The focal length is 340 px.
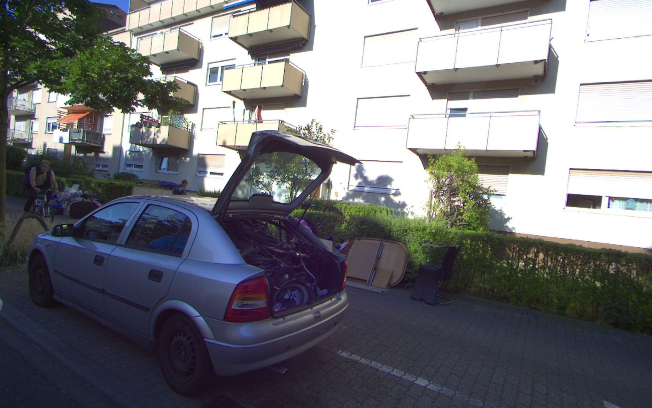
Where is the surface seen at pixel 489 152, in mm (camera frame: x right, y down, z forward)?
(5714, -1716, 12065)

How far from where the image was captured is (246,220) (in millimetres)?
3103

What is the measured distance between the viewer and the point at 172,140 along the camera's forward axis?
20.6 metres

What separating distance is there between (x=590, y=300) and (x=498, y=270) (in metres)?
1.29

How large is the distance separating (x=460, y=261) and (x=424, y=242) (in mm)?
689

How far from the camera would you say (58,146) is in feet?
99.3

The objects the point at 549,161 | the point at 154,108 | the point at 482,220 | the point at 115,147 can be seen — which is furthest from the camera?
the point at 115,147

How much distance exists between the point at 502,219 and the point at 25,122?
43305 mm

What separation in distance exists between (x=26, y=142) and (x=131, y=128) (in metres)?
19.2

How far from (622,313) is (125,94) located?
895 cm

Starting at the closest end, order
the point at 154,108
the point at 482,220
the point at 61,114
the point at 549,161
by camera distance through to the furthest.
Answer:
the point at 154,108, the point at 482,220, the point at 549,161, the point at 61,114

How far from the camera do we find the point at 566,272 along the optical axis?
5361 millimetres

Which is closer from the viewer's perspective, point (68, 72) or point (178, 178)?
point (68, 72)

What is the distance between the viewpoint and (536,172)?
1195 cm

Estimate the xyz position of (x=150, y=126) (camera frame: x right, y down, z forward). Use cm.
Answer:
(-1077, -455, 2122)

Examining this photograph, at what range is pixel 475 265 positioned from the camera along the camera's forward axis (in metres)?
5.93

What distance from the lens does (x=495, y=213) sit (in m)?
12.5

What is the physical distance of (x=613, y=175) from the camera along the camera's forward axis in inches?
432

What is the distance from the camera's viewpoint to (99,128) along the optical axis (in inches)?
1104

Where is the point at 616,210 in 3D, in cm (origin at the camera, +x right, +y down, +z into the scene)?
(919, 19, 1090)

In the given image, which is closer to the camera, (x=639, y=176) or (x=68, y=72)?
(x=68, y=72)

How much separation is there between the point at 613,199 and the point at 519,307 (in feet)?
27.1

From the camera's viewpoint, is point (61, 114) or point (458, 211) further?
point (61, 114)
